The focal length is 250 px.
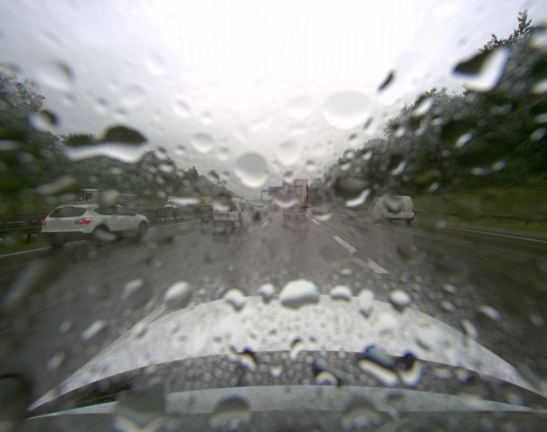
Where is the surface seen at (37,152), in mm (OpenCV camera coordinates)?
(-45264, -12219, 49952)

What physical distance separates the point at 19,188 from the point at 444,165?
75401 millimetres

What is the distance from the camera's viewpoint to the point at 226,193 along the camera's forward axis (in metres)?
14.4

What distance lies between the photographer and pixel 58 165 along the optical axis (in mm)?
57363

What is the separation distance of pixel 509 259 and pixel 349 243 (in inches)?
174

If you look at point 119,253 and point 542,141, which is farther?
point 542,141

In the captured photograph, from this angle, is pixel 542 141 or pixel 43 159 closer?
pixel 542 141

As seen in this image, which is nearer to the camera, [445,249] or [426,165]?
[445,249]

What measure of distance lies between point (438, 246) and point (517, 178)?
21.9m

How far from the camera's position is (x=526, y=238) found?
9361 mm

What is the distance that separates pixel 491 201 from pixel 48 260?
2777 centimetres

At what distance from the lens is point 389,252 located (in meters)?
7.17

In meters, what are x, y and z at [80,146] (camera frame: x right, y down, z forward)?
(-51.73, -18.81, 69.19)

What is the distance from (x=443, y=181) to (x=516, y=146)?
12.5 metres

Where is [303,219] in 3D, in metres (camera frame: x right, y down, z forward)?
(3.18, 0.35, 24.99)

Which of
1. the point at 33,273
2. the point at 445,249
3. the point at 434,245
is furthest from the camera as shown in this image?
the point at 33,273

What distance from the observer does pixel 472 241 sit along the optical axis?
29.3 feet

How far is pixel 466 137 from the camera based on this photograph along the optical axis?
25891 mm

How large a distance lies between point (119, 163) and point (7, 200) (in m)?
41.4

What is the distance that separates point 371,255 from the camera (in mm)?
6678

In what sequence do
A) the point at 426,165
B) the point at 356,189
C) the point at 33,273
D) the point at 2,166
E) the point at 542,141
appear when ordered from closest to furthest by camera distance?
1. the point at 33,273
2. the point at 542,141
3. the point at 426,165
4. the point at 2,166
5. the point at 356,189

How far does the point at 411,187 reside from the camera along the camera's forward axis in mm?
46493

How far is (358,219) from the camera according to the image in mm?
20630
